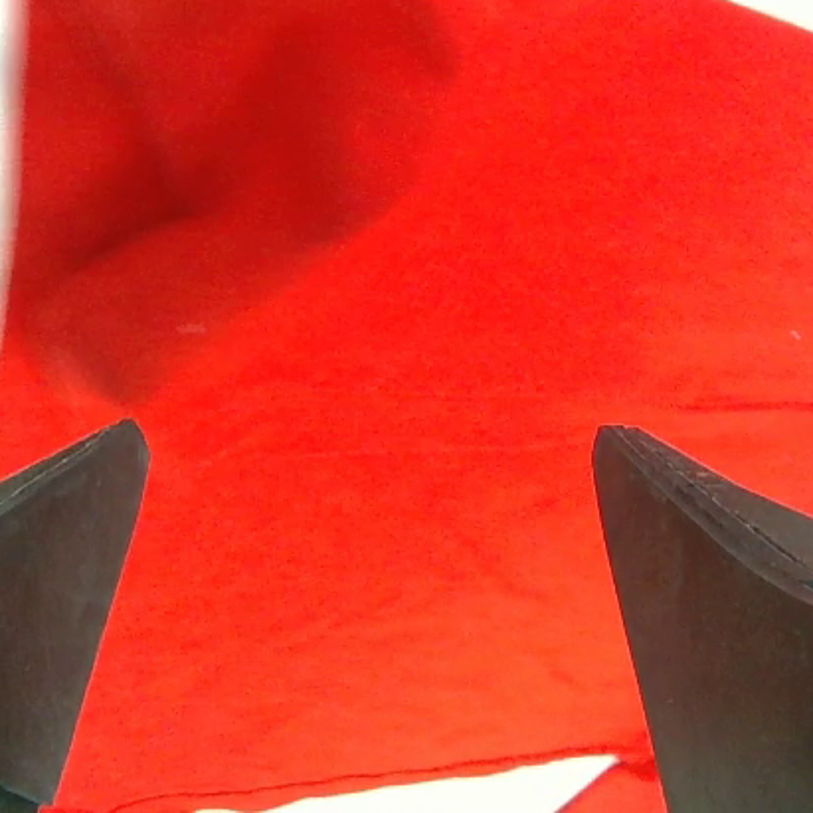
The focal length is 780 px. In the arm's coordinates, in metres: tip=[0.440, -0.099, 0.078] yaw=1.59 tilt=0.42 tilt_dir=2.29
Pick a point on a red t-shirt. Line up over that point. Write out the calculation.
Red t-shirt: pixel (461, 220)
Spot straight below the gripper: (314, 315)
Offset right in the picture ≈ 0.038 m
Offset up in the picture ≈ 0.019 m
Picture right, in the arm's axes = (cos(yaw), sin(yaw)) = (cos(1.59), sin(1.59)) = (-0.019, 1.000)
Picture up, in the arm's axes = (-sin(yaw), cos(yaw)) = (-1.000, -0.019)
Move = offset right × picture right + offset up × picture up = 0.038 × (-0.019, 1.000) + 0.019 × (-1.000, -0.019) = (-0.020, 0.038) m
New position = tip + move = (0.440, -0.099) + (-0.020, 0.038) = (0.420, -0.061) m
Distance to move = √((-0.020)² + 0.038²) = 0.043 m
Already lined up (within 0.02 m)? 0.043 ≥ 0.02, so no
